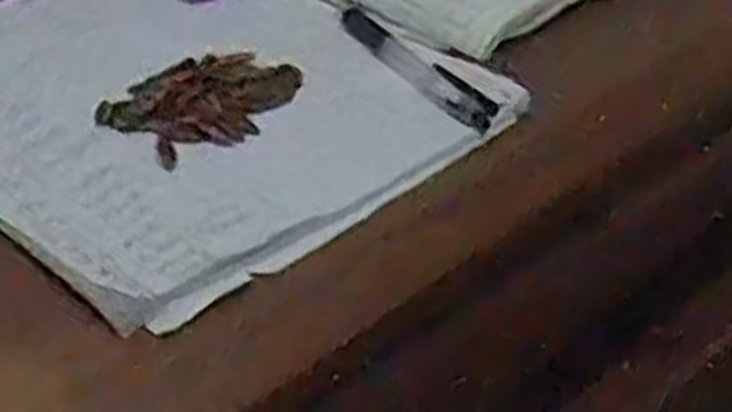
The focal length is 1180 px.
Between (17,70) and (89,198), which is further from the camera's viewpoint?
(17,70)

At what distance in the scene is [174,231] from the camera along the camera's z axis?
1.562 ft

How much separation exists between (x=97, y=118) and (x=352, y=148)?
12.8 centimetres

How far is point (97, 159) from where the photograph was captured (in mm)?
528

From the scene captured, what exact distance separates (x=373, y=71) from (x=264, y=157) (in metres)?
0.08

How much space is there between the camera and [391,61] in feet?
1.88

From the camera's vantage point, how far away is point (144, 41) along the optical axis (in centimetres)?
62.6

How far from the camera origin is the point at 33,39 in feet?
2.09

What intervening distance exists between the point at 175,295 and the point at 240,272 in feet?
0.08

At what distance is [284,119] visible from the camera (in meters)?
0.54

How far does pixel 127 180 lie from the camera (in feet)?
1.67

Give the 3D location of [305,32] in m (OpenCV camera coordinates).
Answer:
(-0.030, -0.088, 0.608)

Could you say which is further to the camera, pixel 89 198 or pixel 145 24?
pixel 145 24

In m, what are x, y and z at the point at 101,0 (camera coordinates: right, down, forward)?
(-0.143, -0.113, 0.671)

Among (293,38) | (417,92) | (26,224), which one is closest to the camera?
(26,224)

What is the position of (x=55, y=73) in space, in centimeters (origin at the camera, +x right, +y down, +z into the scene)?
(-15.1, -6.5, 60.3)

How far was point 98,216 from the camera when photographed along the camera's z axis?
487mm

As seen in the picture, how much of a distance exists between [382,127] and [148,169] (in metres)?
0.10

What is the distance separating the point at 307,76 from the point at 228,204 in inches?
4.12

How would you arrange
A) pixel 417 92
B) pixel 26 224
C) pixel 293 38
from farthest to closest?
pixel 293 38 > pixel 417 92 > pixel 26 224

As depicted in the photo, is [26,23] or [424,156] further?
[26,23]

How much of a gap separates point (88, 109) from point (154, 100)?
0.04 meters

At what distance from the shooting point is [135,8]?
0.66 metres
